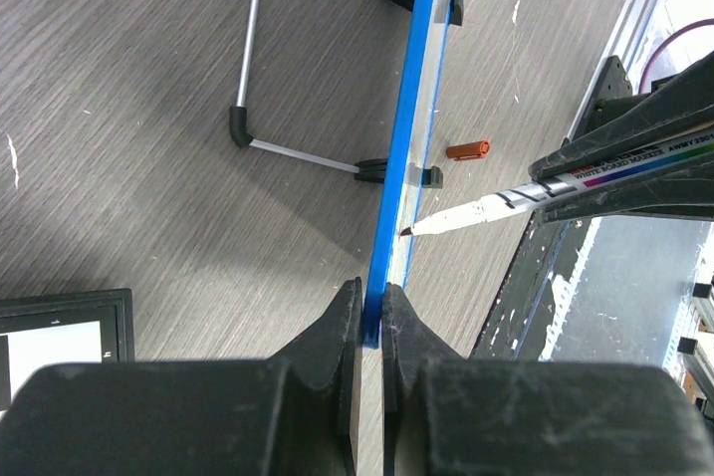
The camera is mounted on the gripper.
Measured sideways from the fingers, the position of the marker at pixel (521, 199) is 5.5 cm right.
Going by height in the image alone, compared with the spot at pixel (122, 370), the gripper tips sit higher.
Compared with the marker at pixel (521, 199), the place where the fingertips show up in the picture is lower.
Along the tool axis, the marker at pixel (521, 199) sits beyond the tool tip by 2.9 cm.
